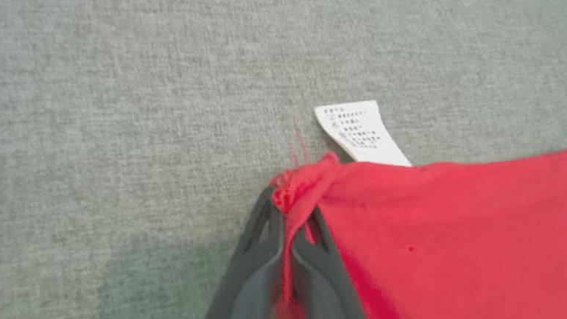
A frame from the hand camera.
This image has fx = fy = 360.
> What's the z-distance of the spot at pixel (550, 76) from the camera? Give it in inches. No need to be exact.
Around 7 inches.
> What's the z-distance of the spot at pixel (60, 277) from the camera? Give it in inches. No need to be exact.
Around 4 inches.
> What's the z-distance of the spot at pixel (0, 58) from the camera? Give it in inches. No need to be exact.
Around 4 inches.
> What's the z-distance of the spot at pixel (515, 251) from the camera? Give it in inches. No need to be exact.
Around 5 inches.
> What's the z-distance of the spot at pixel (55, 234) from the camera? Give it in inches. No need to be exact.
Around 4 inches.
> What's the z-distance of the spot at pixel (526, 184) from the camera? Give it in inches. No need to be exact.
Around 6 inches.
